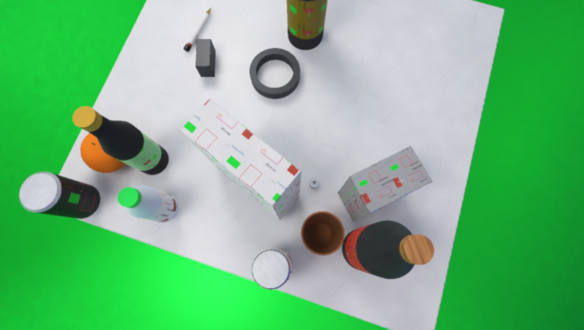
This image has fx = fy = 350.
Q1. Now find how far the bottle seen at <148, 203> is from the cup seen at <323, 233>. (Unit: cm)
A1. 30.6 centimetres.

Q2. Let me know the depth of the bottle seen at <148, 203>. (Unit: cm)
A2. 54.1 centimetres.

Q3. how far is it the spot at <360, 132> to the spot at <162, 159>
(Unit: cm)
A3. 38.7 centimetres.

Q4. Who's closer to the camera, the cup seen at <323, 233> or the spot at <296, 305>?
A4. The cup seen at <323, 233>.

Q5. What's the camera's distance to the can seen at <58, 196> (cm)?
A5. 54.7 centimetres.

